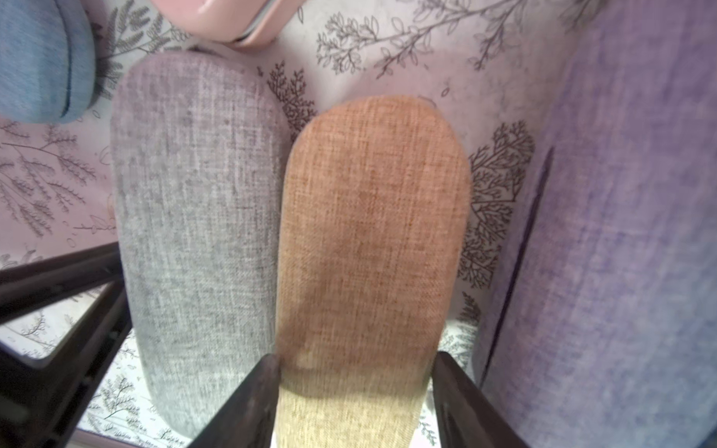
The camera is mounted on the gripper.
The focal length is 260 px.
Q: For the spot at x=467, y=288 and the spot at x=237, y=198, whose distance to the camera is larger?
a) the spot at x=467, y=288 b) the spot at x=237, y=198
A: a
Q: Camera distance of the spot at x=303, y=175?
a) 13.7 centimetres b) 8.1 centimetres
A: b
Q: What distance is the spot at x=58, y=197 from the camera at?
a) 27.9 centimetres b) 12.9 centimetres c) 60.4 centimetres
A: b
Q: What distance separates the spot at x=62, y=151 from the camera?
a) 26.4 centimetres b) 56.6 centimetres c) 12.3 centimetres
A: c
Q: How far off is the spot at x=466, y=430 from whoever took this picture?
a) 3.2 centimetres b) 32.0 centimetres c) 6.8 centimetres d) 14.8 centimetres
A: c
